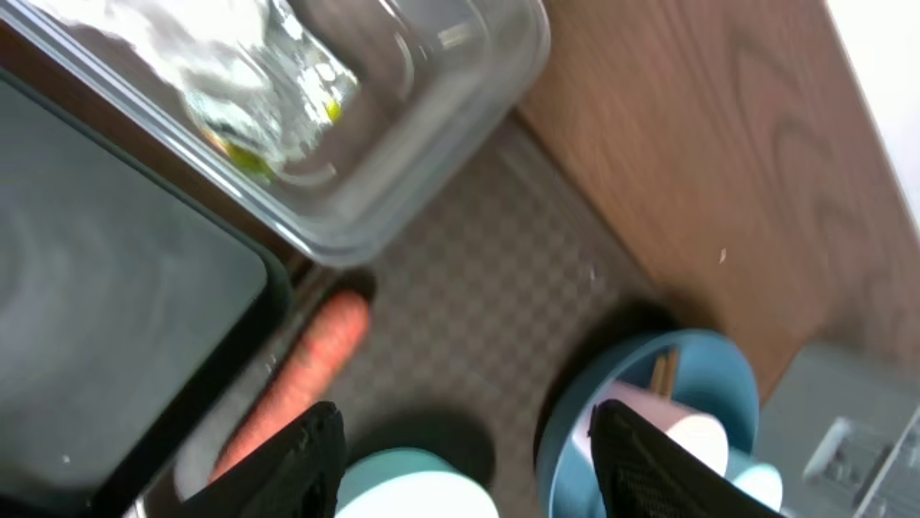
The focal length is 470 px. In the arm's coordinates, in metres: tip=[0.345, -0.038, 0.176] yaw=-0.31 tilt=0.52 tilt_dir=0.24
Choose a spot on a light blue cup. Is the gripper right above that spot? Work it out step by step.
Light blue cup: at (713, 382)
Where the gripper would land: (317, 263)
Offset right in the image ≈ 0.301 m
Offset up in the image ≈ -0.117 m
Image right, in the arm's axes = (cos(yaw), sin(yaw)) = (cos(-0.31), sin(-0.31)) = (0.952, -0.305)
Image up, in the arm's axes = (-sin(yaw), cos(yaw)) = (0.305, 0.952)
Move = offset right × image right + offset up × image up = 0.301 × (0.952, -0.305) + (-0.117) × (0.305, 0.952) = (0.251, -0.203) m
Goal = tip + move = (0.345, -0.038) + (0.251, -0.203) = (0.596, -0.241) m
Length of the move = √(0.251² + (-0.203)²) = 0.323 m
Lined up (within 0.02 m)? 0.323 ≥ 0.02, so no
